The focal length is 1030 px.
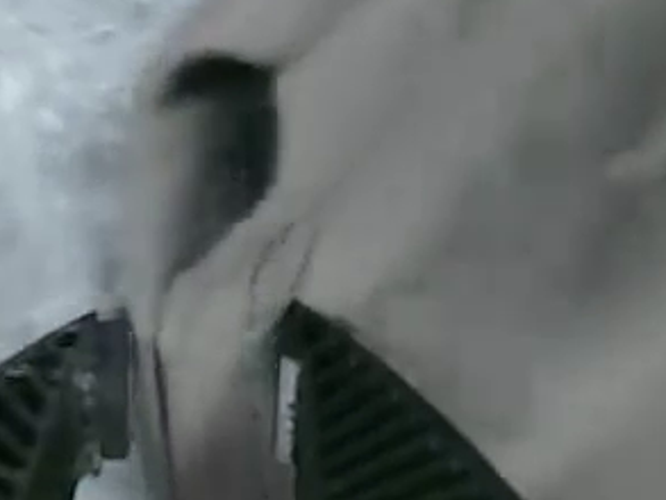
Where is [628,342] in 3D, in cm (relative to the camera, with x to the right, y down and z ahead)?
(4.0, 1.2, 14.9)

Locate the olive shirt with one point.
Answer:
[569, 198]

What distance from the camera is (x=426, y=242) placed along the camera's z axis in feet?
0.457

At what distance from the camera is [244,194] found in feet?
0.435

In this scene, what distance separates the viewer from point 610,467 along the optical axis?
0.500 ft

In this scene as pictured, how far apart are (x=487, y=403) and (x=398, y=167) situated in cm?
3.6

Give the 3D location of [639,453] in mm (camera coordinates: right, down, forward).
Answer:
(42, 28, 153)

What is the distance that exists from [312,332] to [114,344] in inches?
0.97

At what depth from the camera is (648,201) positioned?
0.146m

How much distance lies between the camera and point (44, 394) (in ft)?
0.368

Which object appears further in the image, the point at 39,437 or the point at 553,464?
the point at 553,464

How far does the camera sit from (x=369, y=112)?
0.132 metres

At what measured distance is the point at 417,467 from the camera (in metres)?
0.105

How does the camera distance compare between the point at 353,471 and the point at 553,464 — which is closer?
the point at 353,471

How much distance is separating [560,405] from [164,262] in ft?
0.192

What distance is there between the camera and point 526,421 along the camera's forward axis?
0.148m
